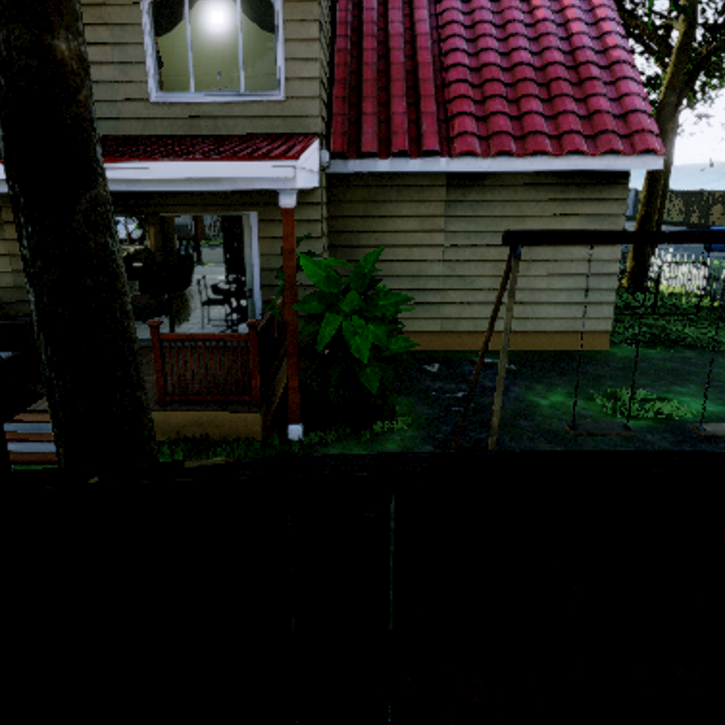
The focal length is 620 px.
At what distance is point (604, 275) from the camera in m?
10.8

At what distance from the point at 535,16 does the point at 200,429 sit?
32.0 feet

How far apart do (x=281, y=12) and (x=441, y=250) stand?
4.39 meters

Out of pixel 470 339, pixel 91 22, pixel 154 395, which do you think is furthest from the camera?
pixel 470 339

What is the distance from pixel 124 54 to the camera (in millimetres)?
8797

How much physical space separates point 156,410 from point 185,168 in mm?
2787

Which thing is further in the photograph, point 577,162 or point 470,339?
point 470,339

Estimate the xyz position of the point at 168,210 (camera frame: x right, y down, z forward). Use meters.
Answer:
(-3.02, -2.36, 9.42)

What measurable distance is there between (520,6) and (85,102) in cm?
1157

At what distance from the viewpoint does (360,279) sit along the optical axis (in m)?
6.32

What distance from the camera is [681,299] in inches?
588

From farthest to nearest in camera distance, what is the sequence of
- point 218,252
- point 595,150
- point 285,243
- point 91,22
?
point 218,252 → point 595,150 → point 91,22 → point 285,243

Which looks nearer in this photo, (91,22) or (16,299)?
(91,22)

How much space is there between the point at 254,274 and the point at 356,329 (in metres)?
3.87

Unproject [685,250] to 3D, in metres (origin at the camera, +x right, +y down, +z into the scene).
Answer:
(14.71, -5.12, 28.73)

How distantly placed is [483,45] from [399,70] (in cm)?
165

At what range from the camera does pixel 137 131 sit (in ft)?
29.8

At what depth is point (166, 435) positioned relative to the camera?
725 cm

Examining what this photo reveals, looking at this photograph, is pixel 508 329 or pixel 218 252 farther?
pixel 218 252

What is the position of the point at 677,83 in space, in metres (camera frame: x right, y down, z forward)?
(7.16, -6.37, 14.35)

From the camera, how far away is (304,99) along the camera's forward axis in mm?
8969

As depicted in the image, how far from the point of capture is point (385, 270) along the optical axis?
1075 centimetres

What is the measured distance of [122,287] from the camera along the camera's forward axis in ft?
8.78
